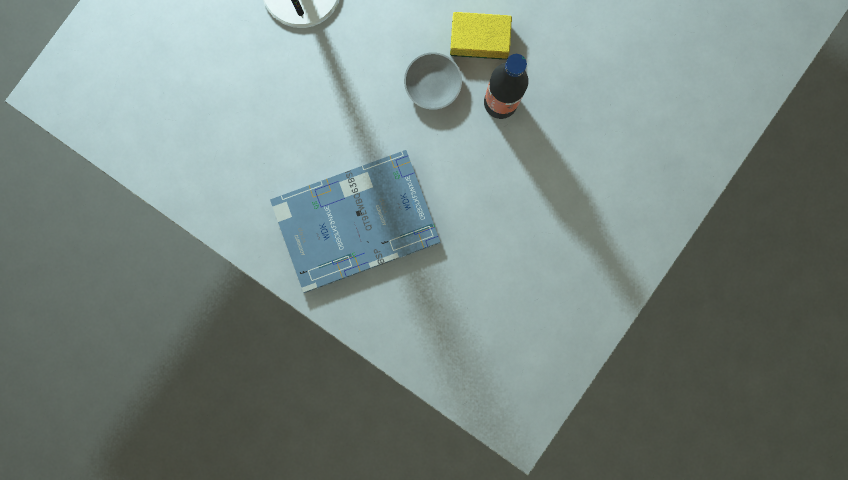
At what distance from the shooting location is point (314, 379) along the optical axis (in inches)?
79.79

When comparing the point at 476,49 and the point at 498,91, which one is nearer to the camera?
the point at 498,91

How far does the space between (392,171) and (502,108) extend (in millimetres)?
215

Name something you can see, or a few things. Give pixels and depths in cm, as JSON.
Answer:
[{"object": "sponge", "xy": [481, 35], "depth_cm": 130.4}, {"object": "book", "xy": [355, 221], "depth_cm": 130.7}]

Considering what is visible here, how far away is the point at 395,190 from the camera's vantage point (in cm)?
131.0

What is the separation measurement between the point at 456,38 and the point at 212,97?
1.440 ft

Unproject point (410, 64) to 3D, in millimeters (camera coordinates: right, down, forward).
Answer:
(-23, -303, 1317)

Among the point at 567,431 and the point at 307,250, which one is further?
the point at 567,431

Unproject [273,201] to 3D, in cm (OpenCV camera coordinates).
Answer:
(-25.8, -6.6, 130.9)

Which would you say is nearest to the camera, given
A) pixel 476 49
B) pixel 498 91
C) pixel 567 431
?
pixel 498 91

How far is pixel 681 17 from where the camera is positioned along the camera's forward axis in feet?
4.419

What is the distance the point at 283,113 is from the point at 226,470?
1104 millimetres

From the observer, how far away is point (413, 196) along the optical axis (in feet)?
4.294

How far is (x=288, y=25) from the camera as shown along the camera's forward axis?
52.84 inches

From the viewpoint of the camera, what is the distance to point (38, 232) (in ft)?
6.733

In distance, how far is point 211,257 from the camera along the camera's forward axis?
2.047 m

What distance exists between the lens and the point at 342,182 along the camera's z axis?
1311 millimetres

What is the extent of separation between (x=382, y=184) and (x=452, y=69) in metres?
0.235
